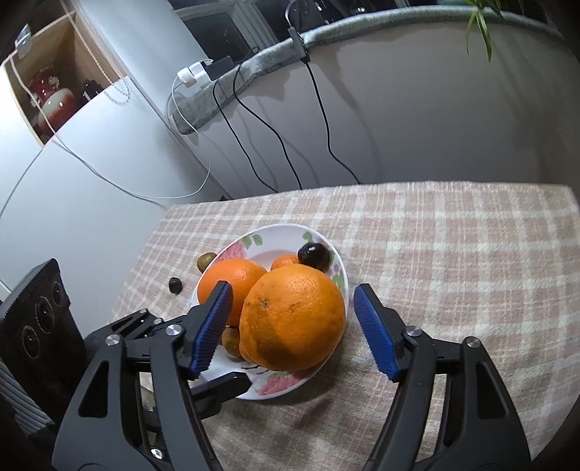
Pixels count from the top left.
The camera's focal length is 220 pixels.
### Which sits further from the lens, the surface at (x=341, y=304) or the surface at (x=335, y=221)? Answer in JSON.
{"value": "surface at (x=335, y=221)"}

### For my depth test, please say which of the surface at (x=162, y=179) and the surface at (x=330, y=230) is the farther object. Answer in JSON.
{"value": "surface at (x=162, y=179)"}

### i need the depth for the surface at (x=483, y=211)
I need it in centimeters. Roughly is fine. Answer in JSON.
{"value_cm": 17}

### Tell me which of the surface at (x=117, y=301) and the surface at (x=152, y=186) is more distant from the lens. Answer in JSON.
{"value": "surface at (x=152, y=186)"}

### Estimate, in the real 3D scene, the distance from the surface at (x=483, y=211) to the surface at (x=330, y=230). I need it in centimeters. Roughly is fine. Answer in JSON.
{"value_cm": 17}

